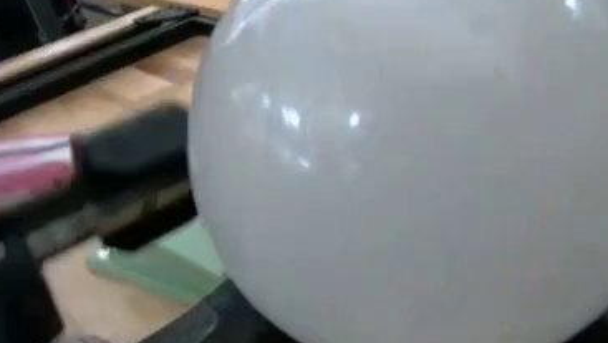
> What's the length of the vector from the lightbulb at (431, 135) to the point at (179, 304), in centimeters? Roughly is fine.
The lightbulb at (431, 135) and the point at (179, 304) are 26 centimeters apart.
> Let me know the depth of the lightbulb at (431, 135). [centimeters] Roughly is fine.
In camera coordinates, the lightbulb at (431, 135) has a depth of 5 centimeters.
> Looking at this photo, what's the depth of the point at (468, 211), in centimeters? Roughly is fine.
From the viewpoint of this photo, the point at (468, 211) is 5 centimeters away.
> Tell me how far it is between the point at (279, 299) and the point at (139, 32). [centimeters] Roughly is fine.
Straight-line distance, the point at (279, 299) to the point at (139, 32): 66 centimeters.
> Camera distance of the point at (139, 32), in centimeters? Roughly is fine.
Relative to the camera, the point at (139, 32) sits at a depth of 67 centimeters.
